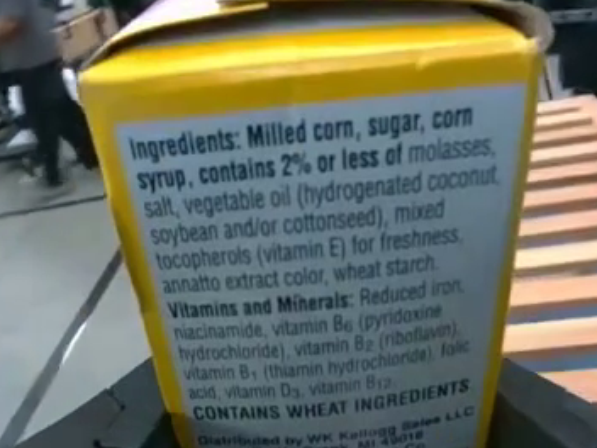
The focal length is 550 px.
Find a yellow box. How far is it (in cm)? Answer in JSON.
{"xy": [312, 92], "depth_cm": 5.1}
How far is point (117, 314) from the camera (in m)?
2.162
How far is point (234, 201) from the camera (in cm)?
5.6
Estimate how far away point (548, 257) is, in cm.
25.1
